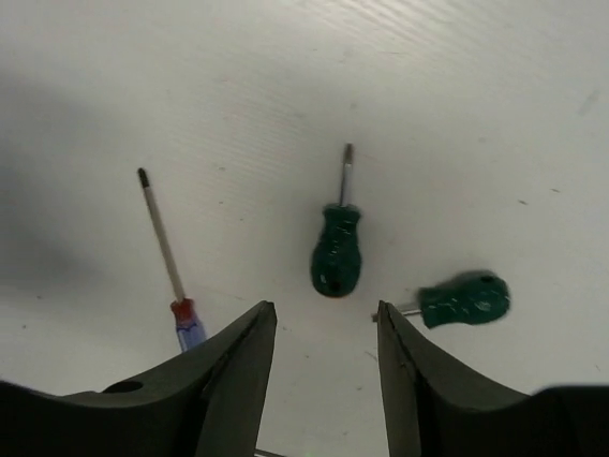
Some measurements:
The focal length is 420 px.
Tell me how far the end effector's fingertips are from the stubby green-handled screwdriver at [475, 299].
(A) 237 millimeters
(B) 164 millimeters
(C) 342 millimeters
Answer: (B)
